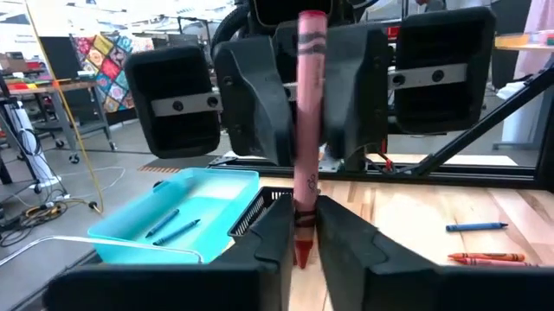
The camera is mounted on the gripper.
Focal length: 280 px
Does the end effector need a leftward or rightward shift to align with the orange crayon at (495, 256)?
right

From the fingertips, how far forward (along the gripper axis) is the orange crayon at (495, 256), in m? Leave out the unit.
0.211

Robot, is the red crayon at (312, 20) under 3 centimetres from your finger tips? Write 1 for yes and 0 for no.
0

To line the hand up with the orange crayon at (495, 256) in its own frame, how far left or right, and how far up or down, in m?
right: 0.281; down: 0.197

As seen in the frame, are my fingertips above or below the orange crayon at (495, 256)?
above

